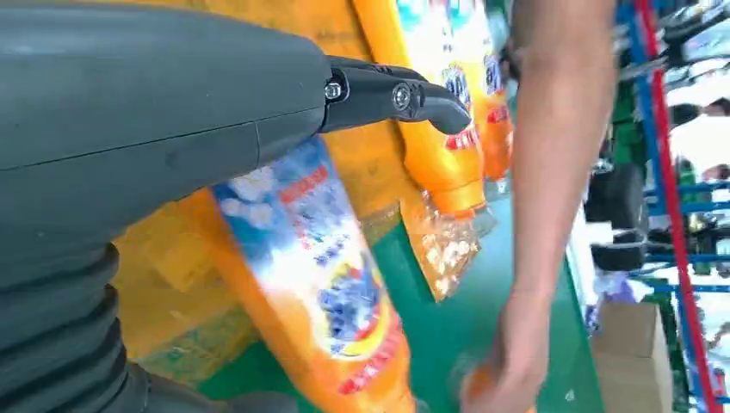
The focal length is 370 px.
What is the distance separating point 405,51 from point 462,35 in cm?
8.2

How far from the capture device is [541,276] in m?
0.302

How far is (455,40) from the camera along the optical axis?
1.109 ft

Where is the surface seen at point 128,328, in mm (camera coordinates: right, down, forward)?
(-122, 60, 184)

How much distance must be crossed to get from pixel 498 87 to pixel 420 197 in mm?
144

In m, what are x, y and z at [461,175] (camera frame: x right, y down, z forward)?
(0.080, -0.030, 0.324)

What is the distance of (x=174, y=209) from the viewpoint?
0.672 feet

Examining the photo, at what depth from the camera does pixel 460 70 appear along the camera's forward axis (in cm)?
34.1

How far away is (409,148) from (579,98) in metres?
0.144

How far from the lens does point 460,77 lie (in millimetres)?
341

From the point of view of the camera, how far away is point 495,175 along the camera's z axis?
15.95 inches

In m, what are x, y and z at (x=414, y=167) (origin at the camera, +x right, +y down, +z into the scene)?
(0.040, -0.038, 0.340)

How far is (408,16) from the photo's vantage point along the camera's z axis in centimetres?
29.9

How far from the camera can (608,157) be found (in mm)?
872

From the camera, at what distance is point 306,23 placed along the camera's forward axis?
28.6cm

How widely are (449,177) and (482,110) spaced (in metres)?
0.096
